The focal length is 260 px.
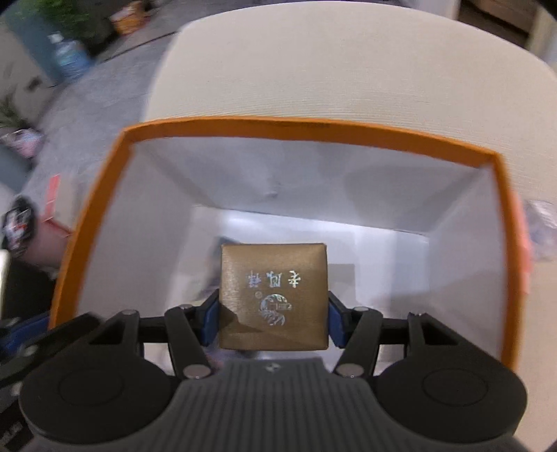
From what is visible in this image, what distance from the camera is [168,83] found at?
239mm

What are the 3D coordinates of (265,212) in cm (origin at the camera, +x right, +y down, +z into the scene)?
(-1.1, -1.9, 21.5)

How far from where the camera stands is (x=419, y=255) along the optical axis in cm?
18.5

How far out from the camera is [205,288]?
20.5 centimetres

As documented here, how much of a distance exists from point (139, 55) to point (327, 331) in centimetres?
202.9

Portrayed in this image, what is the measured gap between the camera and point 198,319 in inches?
3.72

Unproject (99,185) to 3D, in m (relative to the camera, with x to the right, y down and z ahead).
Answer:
(-0.105, -0.030, 0.124)

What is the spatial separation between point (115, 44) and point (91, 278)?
2858mm

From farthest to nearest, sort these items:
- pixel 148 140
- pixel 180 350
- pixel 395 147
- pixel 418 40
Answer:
pixel 418 40 > pixel 148 140 > pixel 395 147 > pixel 180 350

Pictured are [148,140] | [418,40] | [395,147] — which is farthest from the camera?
[418,40]

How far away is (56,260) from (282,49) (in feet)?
3.329

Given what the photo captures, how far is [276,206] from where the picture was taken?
200 mm

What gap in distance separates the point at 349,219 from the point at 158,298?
0.167m

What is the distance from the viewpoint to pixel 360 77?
0.611 feet

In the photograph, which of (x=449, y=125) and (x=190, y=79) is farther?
(x=190, y=79)

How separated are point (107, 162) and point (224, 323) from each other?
0.378ft

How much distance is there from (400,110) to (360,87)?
1.53 inches

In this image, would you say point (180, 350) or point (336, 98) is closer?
point (180, 350)

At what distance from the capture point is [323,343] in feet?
0.367

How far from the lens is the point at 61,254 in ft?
2.407

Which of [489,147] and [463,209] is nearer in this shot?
[463,209]

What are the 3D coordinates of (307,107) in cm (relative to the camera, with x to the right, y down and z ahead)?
(2.4, -10.6, 19.4)

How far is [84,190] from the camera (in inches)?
34.50
